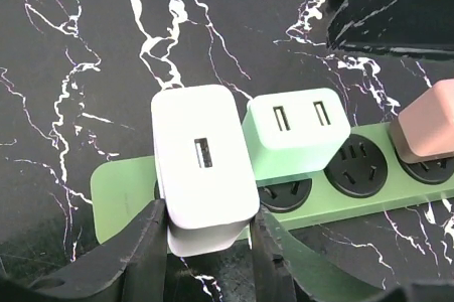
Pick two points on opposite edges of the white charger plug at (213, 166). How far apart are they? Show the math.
Real span ~ 3.2 cm
Opposite edges: (157, 176), (249, 160)
Span in the image = sqrt((249 - 157)**2 + (176 - 160)**2) = 93 px
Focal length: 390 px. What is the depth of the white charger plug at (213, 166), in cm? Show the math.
Distance = focal length * real span / span in the image = 390 * 3.2 / 93 = 13.4 cm
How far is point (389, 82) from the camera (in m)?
0.273
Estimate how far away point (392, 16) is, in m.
0.133
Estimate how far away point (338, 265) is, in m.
0.222
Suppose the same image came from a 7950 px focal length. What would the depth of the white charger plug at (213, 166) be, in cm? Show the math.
Distance = focal length * real span / span in the image = 7950 * 3.2 / 93 = 273.5 cm
